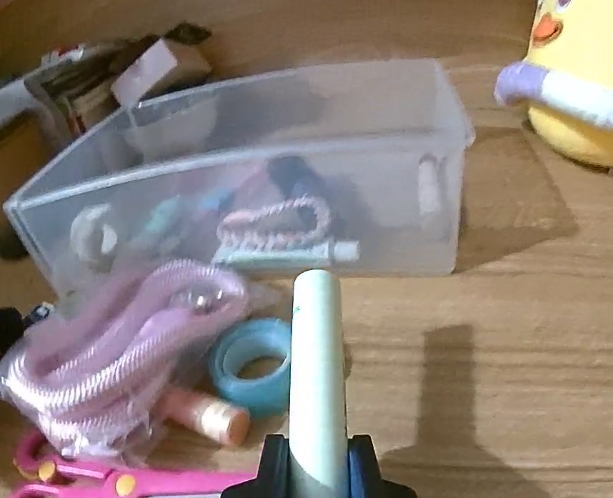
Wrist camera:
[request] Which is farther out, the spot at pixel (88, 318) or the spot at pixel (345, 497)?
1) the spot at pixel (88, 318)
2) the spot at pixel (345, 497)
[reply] 1) the spot at pixel (88, 318)
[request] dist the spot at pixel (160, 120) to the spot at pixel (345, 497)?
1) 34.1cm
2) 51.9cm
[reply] 1) 34.1cm
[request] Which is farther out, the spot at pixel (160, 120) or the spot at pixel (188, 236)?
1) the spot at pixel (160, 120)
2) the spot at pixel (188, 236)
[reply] 1) the spot at pixel (160, 120)
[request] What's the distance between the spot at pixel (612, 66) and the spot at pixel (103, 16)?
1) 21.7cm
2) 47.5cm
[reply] 2) 47.5cm
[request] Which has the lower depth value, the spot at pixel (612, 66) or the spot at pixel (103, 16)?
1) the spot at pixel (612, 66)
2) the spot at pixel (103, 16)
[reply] 1) the spot at pixel (612, 66)
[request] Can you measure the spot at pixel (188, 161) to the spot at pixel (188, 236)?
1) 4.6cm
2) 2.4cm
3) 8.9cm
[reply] 1) 4.6cm
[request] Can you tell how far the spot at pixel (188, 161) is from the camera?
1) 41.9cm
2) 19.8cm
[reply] 2) 19.8cm
